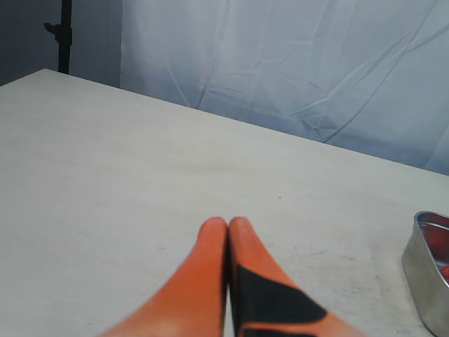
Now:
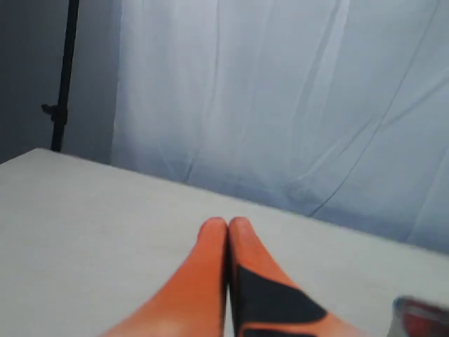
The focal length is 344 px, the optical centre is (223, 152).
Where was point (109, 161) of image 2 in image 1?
[119, 85]
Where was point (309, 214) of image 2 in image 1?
[325, 140]
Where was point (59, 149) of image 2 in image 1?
[66, 70]
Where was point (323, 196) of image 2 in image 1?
[339, 123]
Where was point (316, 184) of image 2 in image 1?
[333, 111]
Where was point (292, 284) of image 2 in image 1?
on the gripper
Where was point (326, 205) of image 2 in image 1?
[343, 131]
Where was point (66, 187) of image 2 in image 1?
[75, 110]
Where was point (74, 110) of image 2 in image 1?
[79, 30]
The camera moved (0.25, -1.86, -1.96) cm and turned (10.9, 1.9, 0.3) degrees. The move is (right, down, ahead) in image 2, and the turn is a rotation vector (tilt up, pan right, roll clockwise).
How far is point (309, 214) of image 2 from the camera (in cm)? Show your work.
Same point in image 1: (325, 140)
Lens distortion: small
Corrected for the turn = (325, 140) rotated by (-10.9, -1.9, -0.3) degrees = (314, 205)
Disparity in y = 205 - 214 = -9 px, too small to triangulate
Depth: about 77.4 cm
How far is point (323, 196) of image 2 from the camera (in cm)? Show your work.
Same point in image 1: (339, 123)
Lens distortion: small
Corrected for the turn = (339, 123) rotated by (-10.9, -1.9, -0.3) degrees = (327, 188)
Disparity in y = 188 - 196 = -8 px, too small to triangulate
Depth: about 75.9 cm
